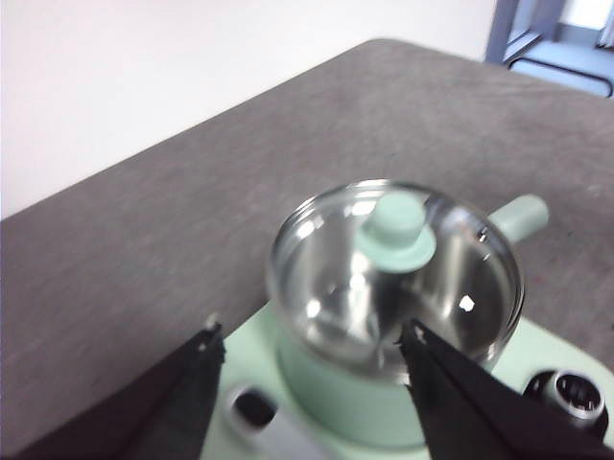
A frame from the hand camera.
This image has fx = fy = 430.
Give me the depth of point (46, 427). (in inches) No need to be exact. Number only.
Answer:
14
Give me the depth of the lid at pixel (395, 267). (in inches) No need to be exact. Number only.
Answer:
10
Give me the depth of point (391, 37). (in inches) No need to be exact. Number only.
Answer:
40
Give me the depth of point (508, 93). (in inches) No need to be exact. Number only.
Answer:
30
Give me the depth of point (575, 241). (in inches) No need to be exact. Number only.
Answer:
19
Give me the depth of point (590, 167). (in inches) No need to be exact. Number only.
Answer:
23
